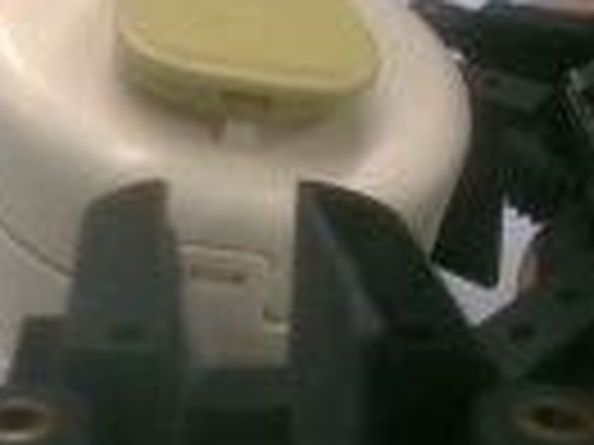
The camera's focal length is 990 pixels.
[INFO] the spot at pixel <133, 93> camera distance: 0.130 meters.
[INFO] olive flip lid pixel: <242, 15>
